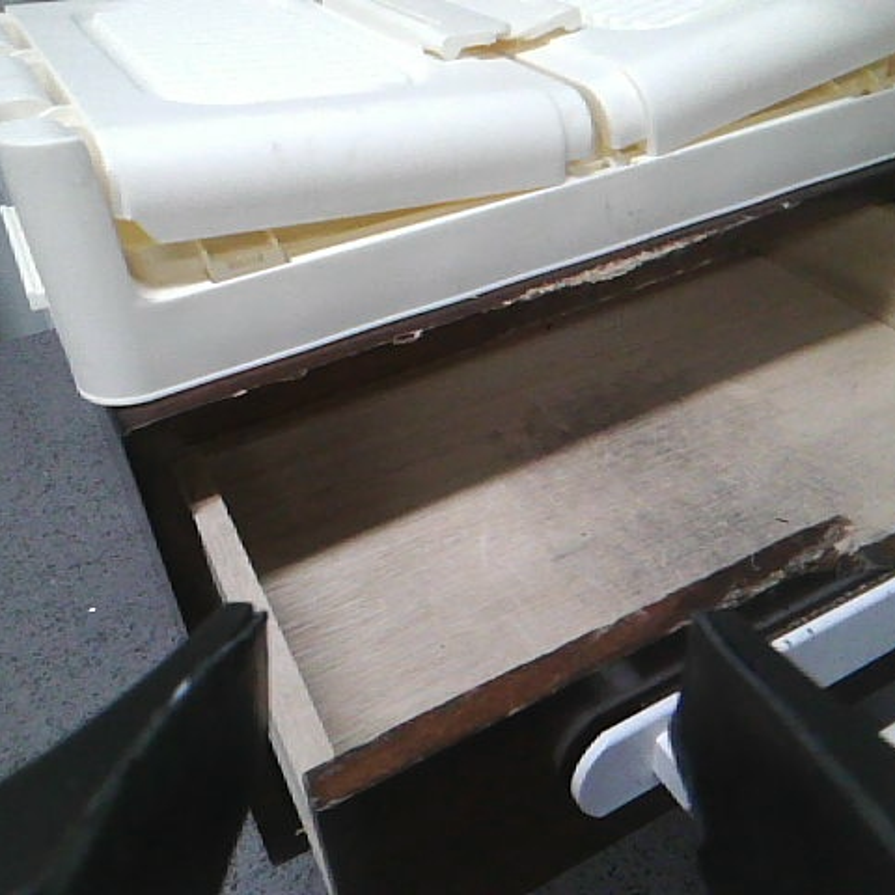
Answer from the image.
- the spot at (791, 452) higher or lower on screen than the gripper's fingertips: higher
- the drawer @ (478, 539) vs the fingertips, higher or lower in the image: higher
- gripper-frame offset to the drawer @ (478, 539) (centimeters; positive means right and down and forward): (0.4, 8.1, 18.4)
